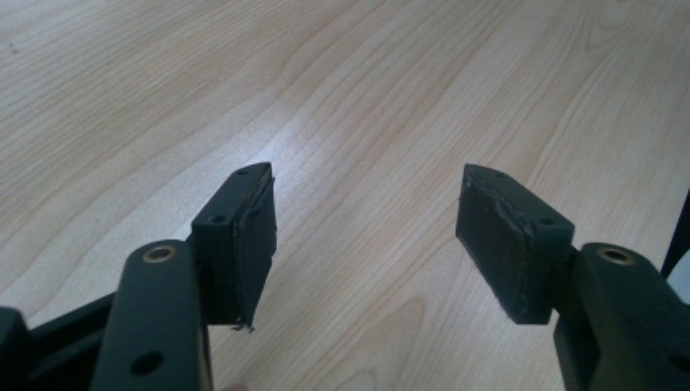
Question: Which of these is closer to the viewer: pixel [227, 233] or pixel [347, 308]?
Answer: pixel [227, 233]

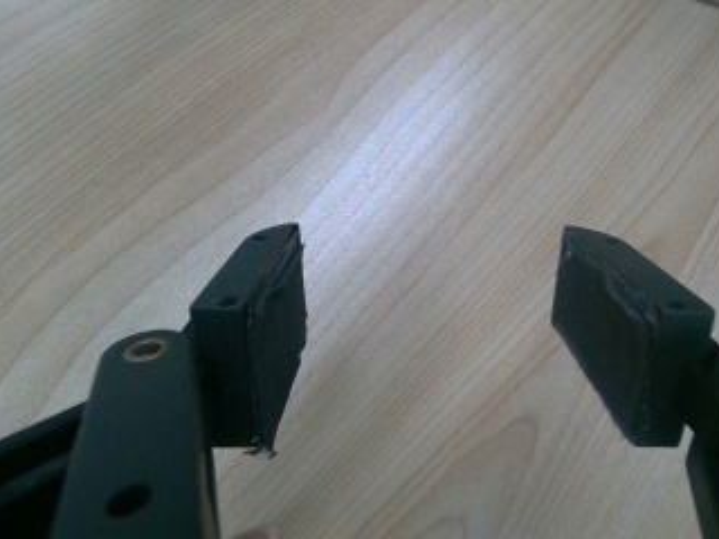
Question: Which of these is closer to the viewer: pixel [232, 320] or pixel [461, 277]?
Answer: pixel [232, 320]

